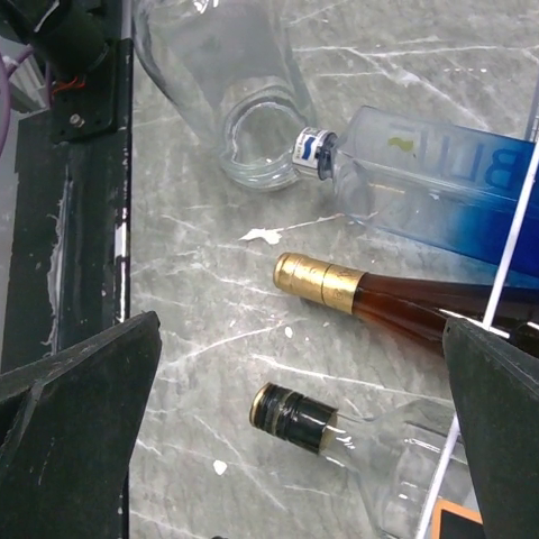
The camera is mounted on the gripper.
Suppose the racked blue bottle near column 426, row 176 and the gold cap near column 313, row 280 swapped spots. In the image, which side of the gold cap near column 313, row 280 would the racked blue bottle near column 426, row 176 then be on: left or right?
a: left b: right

a: left

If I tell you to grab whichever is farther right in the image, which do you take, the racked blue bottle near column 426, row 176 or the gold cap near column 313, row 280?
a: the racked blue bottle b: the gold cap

a: the racked blue bottle

